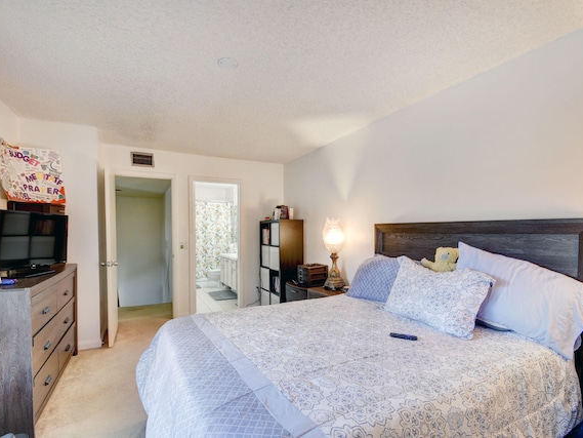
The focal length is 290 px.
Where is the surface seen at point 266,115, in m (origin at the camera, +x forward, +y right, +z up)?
(2.77, -0.24, 0.99)

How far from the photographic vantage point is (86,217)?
3.04 meters

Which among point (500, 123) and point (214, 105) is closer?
point (500, 123)

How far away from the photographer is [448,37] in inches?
65.7

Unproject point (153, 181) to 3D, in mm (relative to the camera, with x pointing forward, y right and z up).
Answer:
(4274, -2070, 567)

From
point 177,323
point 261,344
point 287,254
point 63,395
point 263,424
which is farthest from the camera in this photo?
point 287,254

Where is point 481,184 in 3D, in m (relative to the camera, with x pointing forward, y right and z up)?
(2.12, 1.37, 0.25)

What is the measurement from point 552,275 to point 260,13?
2.08m

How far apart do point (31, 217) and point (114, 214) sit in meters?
1.00

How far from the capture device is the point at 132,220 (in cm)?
575

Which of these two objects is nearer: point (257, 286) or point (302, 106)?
point (302, 106)

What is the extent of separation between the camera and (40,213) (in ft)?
7.64

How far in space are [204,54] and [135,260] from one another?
5.08m

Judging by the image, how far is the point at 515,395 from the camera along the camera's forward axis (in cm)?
123

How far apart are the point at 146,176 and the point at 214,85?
2.18 m

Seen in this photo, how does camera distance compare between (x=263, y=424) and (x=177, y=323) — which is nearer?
(x=263, y=424)

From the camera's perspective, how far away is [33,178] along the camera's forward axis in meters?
2.57

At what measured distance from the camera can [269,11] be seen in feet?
4.73

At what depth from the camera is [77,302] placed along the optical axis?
2.97 meters

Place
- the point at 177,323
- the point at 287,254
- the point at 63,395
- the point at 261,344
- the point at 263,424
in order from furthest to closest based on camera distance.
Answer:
the point at 287,254 > the point at 63,395 > the point at 177,323 > the point at 261,344 > the point at 263,424

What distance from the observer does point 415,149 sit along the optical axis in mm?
2582

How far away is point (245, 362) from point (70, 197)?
9.39 ft

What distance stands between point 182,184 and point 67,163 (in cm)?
136
